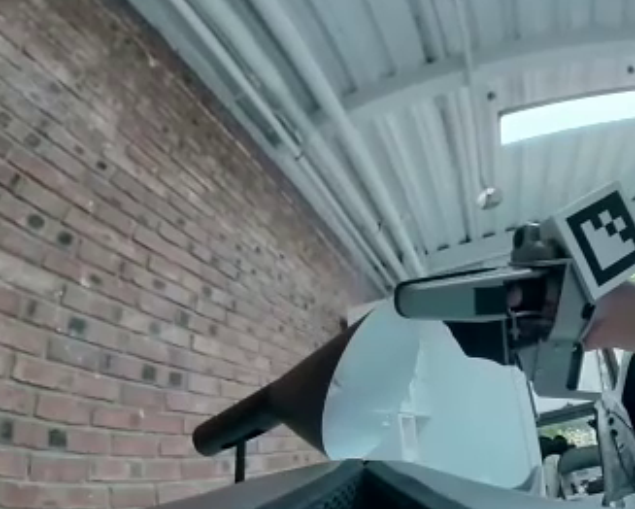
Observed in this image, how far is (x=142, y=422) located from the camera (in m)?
0.581

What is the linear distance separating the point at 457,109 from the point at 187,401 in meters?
2.083

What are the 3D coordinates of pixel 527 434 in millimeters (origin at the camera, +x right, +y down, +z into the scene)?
(1677, 1391, 1699)

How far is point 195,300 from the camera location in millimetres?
873

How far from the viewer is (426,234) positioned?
2772mm

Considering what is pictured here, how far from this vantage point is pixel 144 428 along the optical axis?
57.7 cm

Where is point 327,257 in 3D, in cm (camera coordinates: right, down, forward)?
(6.1, 1.7, 190.3)

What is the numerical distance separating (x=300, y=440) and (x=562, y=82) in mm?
2502

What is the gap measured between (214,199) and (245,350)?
0.570m

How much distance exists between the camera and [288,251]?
1477 mm

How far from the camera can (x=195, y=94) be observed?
3.891 feet

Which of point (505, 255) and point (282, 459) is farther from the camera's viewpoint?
point (505, 255)

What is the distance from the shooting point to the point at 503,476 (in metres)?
1.593

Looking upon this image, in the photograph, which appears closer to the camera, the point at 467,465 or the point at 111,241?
the point at 111,241

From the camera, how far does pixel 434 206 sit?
247.1 centimetres

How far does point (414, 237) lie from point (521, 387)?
171.8 centimetres

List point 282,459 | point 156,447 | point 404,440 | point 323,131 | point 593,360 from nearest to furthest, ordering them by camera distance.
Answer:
point 156,447 → point 282,459 → point 404,440 → point 323,131 → point 593,360

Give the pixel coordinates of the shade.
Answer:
(404,387)
